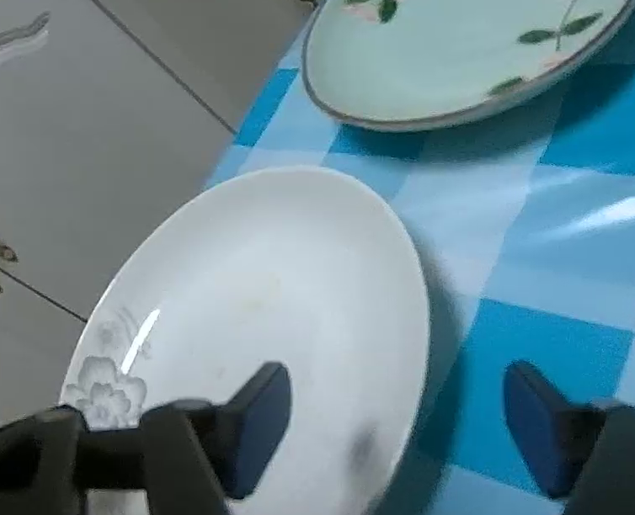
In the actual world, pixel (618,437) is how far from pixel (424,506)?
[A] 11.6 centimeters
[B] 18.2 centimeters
A
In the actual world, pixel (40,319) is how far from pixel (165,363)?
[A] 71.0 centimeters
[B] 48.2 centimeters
A
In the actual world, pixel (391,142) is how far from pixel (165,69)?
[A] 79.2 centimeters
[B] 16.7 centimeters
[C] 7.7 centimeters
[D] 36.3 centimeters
A
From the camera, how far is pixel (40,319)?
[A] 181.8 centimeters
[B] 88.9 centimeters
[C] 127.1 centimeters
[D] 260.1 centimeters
B
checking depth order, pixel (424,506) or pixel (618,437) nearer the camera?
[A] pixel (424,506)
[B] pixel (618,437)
B
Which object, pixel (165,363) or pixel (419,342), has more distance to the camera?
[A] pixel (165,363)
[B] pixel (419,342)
A
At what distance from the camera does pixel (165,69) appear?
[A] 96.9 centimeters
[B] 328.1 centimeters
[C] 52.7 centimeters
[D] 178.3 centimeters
A
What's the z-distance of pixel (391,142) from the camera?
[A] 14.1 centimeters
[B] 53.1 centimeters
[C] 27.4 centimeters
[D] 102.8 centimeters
C
